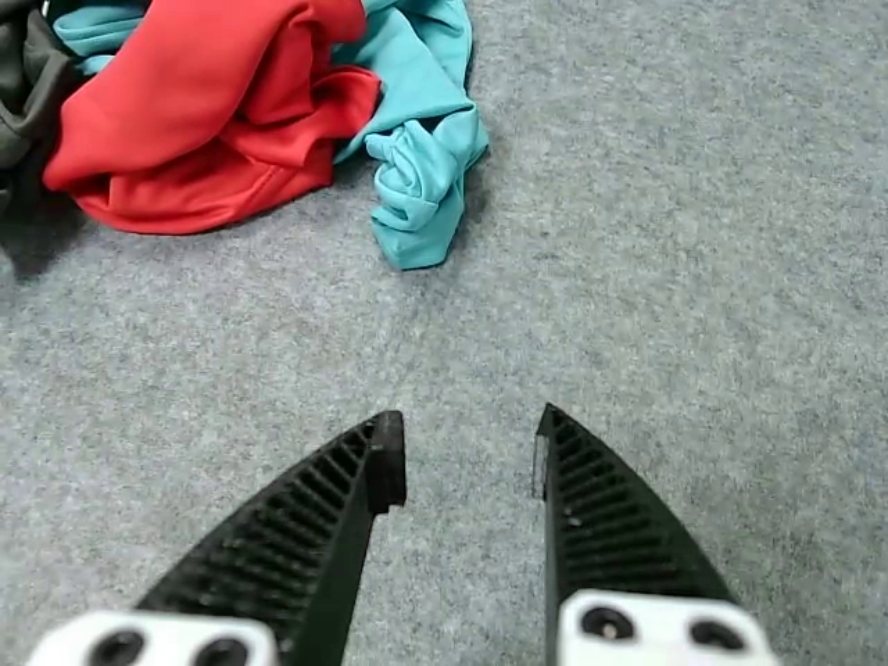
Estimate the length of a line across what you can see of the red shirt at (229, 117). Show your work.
Real size ≈ 15.0 cm
Opposite edges: (61, 117), (369, 117)
Apparent size = 369 - 61 = 308 px
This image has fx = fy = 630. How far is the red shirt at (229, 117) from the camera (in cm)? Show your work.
Distance from the camera = focal length × real size / apparent size = 630 × 15.0 / 308 = 30.7 cm
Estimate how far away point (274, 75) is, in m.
0.310
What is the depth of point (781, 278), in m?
0.312
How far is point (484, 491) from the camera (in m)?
0.280
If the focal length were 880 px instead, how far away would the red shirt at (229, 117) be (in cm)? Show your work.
Distance from the camera = focal length × real size / apparent size = 880 × 15.0 / 308 = 42.9 cm
